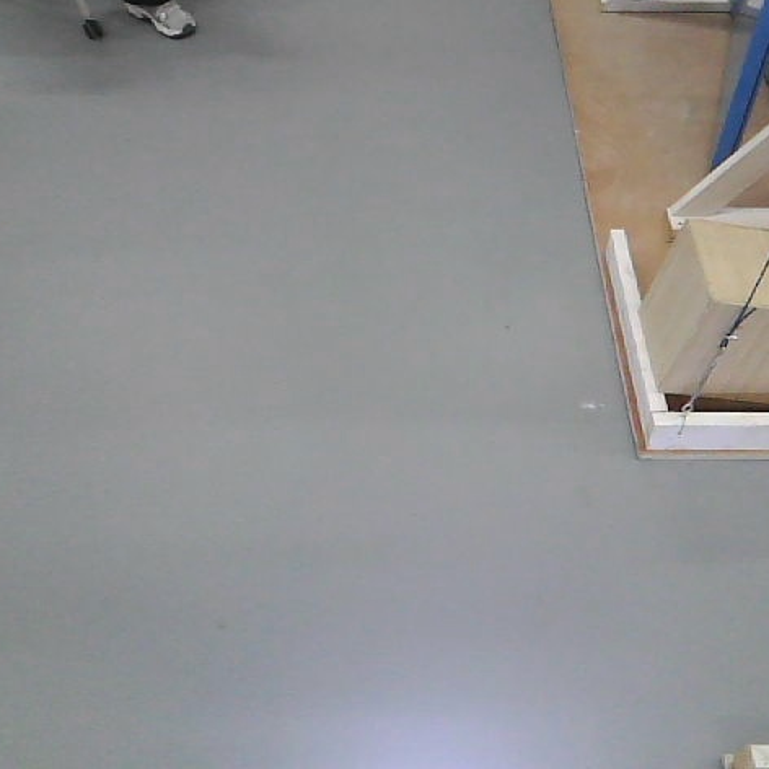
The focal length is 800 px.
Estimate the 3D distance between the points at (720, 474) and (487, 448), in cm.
43.9
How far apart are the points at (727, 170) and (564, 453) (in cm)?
80.3
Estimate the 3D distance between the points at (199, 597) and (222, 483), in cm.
22.0
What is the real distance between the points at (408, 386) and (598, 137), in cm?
99.1
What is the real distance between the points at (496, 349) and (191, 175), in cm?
100.1
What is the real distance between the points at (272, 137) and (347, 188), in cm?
31.2
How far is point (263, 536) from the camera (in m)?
1.429
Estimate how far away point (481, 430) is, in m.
1.561
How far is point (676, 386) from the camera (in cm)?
151.2
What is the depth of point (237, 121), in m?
2.231
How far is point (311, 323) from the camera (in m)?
1.755
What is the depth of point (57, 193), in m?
2.068
